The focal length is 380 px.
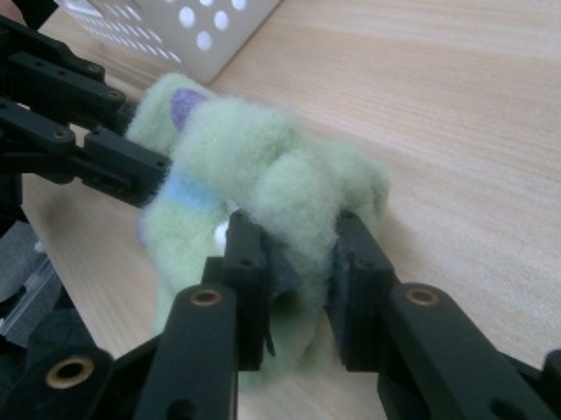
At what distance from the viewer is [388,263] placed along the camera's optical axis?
7.4 cm

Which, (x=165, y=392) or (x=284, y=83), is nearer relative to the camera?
(x=165, y=392)

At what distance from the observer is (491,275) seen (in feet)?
0.37

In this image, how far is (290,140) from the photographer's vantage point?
9.2cm

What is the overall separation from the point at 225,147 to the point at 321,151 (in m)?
0.02

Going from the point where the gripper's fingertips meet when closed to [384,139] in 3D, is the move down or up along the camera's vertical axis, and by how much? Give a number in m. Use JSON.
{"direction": "up", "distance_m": 0.034}

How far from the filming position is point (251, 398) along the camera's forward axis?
109 mm

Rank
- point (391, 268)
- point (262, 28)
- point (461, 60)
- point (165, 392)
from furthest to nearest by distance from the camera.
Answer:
point (262, 28), point (461, 60), point (391, 268), point (165, 392)

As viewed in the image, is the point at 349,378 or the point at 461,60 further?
the point at 461,60

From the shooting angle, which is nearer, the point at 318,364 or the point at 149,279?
the point at 318,364

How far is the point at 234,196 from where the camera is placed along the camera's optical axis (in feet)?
0.32

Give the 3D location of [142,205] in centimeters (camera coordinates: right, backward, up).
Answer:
(-5.5, -14.8, 0.2)

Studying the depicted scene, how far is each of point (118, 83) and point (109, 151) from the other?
0.575 ft

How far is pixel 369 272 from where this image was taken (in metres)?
0.07

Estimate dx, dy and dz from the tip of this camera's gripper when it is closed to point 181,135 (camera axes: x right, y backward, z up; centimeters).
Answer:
(-3.5, -1.7, 3.2)

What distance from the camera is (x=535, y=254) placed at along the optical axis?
10.9cm

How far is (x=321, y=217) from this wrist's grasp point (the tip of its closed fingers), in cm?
2.9

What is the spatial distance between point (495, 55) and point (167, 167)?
12.8 centimetres

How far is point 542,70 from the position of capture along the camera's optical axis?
0.442ft

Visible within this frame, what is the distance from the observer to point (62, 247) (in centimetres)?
21.6

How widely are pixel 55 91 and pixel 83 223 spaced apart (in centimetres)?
8.4

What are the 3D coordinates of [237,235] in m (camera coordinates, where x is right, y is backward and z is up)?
(-0.010, -0.083, -0.006)

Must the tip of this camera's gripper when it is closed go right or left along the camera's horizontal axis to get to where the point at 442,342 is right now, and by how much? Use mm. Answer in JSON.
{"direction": "right", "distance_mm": 23}

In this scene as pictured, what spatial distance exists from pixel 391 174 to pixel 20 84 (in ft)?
0.53

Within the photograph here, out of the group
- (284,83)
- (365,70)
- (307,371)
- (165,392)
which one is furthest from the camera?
(284,83)

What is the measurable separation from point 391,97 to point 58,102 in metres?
0.14

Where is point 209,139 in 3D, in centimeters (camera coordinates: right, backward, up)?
(-2.0, -10.3, 1.9)
